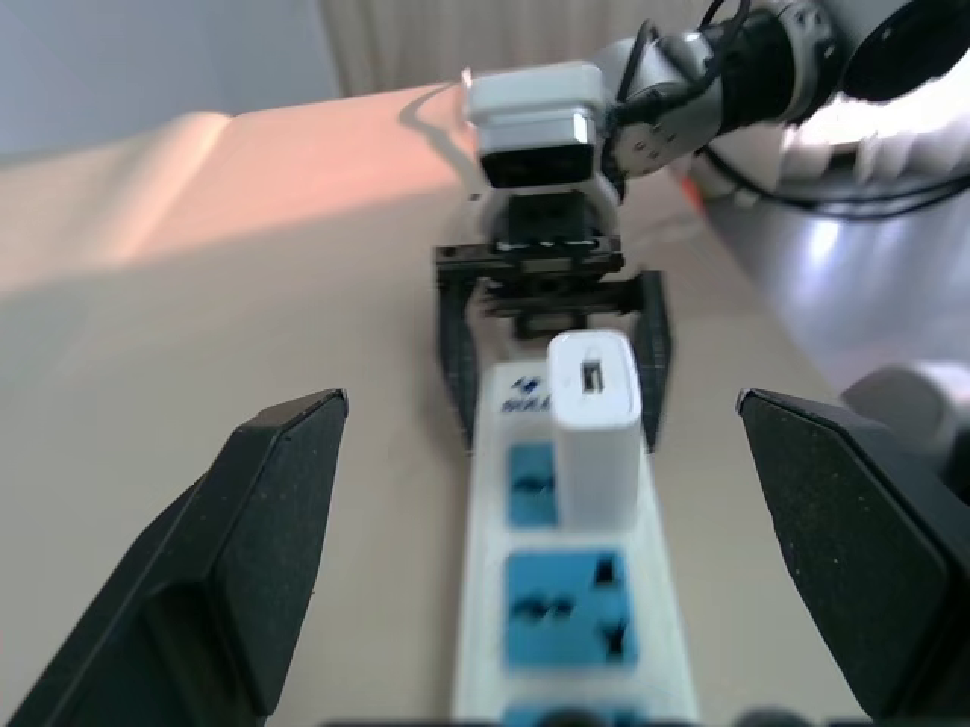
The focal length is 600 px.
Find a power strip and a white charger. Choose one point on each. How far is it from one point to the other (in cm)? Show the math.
Power strip: at (547, 591), depth ≈ 16.9 cm
White charger: at (594, 382), depth ≈ 16.3 cm
Difference across the image ≈ 6.1 cm
Depth difference = 16.9 - 16.3 = 0.6 cm
Total distance = sqrt(difference across the image^2 + depth difference^2) = sqrt(6.1^2 + 0.6^2) = 6.1 cm
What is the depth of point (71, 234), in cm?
47.6
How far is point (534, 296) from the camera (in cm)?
27.9
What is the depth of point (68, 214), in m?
0.506
